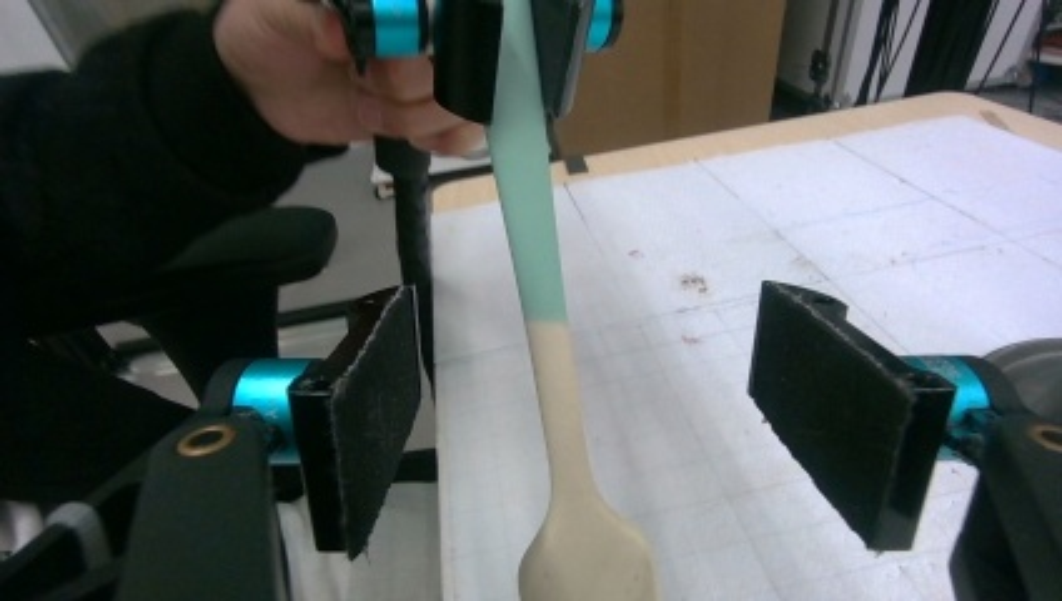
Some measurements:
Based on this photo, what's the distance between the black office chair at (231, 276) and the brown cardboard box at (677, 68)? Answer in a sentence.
Measured point to point, the black office chair at (231, 276) and the brown cardboard box at (677, 68) are 173.3 cm apart.

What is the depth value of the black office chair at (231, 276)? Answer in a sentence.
In camera coordinates, the black office chair at (231, 276) has a depth of 37.0 cm.

